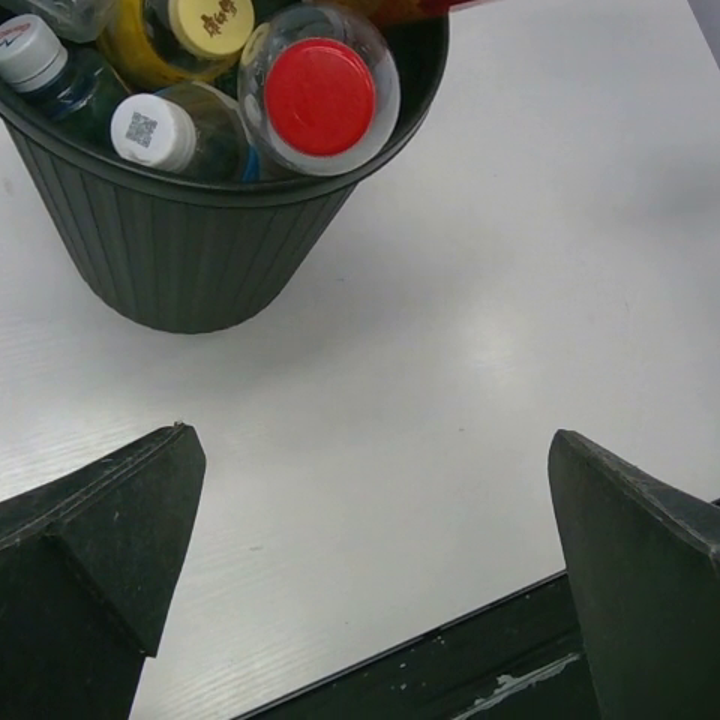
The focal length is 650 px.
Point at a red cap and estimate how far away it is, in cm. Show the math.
Pixel: (320, 83)
Edge pixels: (264, 97), (374, 97)
Size in the image = 374 − 264 = 110 px
Actual size ≈ 3.1 cm
Distance from the camera = focal length × actual size / size in the image = 650 × 3.1 / 110 = 18.3 cm
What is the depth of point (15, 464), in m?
0.455
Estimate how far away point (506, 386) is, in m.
0.598
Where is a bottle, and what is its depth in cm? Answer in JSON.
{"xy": [68, 83], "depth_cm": 29.9}
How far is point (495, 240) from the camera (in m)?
0.637
